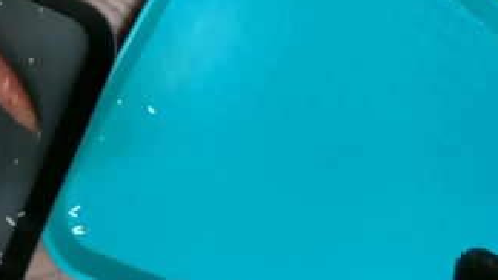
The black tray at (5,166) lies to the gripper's left.
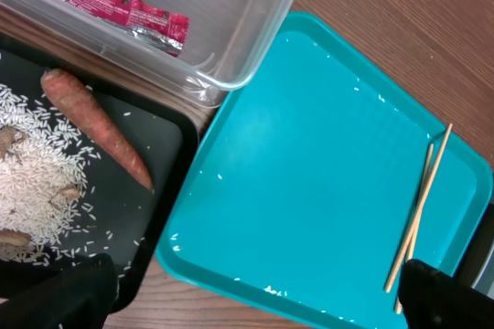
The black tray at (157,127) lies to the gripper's left.
